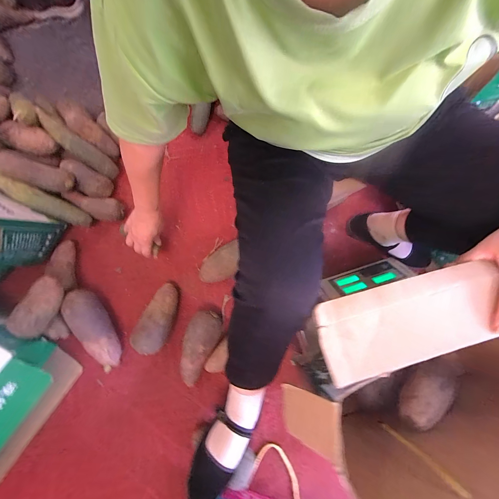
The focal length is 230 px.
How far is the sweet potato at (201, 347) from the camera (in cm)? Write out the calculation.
Opposite edges: (217, 309), (180, 374)
Real span ≈ 18.3 cm
Apparent span = sqrt((217 - 180)^2 + (374 - 309)^2) = 75 px
Distance from the camera = focal length * real span / apparent span = 230 * 18.3 / 75 = 56.1 cm
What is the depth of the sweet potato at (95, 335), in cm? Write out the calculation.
Opposite edges: (68, 292), (118, 366)
Real span ≈ 22.3 cm
Apparent span = sqrt((118 - 68)^2 + (366 - 292)^2) = 89 px
Distance from the camera = focal length * real span / apparent span = 230 * 22.3 / 89 = 57.6 cm
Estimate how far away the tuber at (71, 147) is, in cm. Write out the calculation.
Opposite edges: (35, 109), (118, 175)
Real span ≈ 28.9 cm
Apparent span = sqrt((118 - 35)^2 + (175 - 109)^2) = 106 px
Distance from the camera = focal length * real span / apparent span = 230 * 28.9 / 106 = 62.7 cm
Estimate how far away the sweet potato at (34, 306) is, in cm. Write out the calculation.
Opposite edges: (58, 281), (16, 336)
Real span ≈ 16.0 cm
Apparent span = sqrt((58 - 16)^2 + (336 - 281)^2) = 69 px
Distance from the camera = focal length * real span / apparent span = 230 * 16.0 / 69 = 53.3 cm
